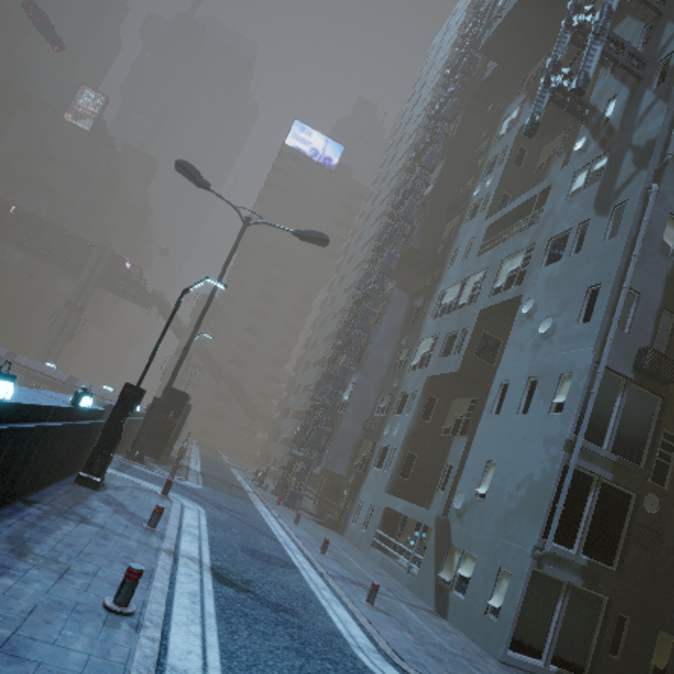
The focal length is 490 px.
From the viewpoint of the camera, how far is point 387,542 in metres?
21.4

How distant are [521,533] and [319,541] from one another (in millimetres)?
9369

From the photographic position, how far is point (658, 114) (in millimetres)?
16547

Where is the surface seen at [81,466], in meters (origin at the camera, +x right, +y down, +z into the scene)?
(-7.88, 4.04, 14.60)

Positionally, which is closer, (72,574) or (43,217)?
(72,574)

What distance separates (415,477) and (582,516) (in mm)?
10360

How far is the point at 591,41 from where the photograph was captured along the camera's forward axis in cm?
1797

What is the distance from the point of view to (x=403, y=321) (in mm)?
30741

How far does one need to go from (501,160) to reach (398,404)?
1503cm

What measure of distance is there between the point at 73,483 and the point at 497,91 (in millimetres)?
34084

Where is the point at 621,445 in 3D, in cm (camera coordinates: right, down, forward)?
(829, 321, 1400)

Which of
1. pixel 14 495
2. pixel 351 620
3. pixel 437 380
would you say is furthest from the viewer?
pixel 437 380

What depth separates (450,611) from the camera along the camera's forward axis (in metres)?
14.3

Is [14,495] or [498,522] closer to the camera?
[14,495]

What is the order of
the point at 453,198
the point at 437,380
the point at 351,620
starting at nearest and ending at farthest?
the point at 351,620
the point at 437,380
the point at 453,198

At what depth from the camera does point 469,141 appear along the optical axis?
3423 cm

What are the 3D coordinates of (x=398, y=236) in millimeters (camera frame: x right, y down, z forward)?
(4106, -6584, 33190)

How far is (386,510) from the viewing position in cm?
2165

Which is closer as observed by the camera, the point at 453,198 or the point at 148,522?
the point at 148,522

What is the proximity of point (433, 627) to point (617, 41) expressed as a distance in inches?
808

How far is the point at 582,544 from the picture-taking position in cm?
1296

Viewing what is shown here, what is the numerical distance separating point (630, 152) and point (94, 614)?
1957 centimetres

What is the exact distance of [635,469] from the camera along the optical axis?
45.0 feet
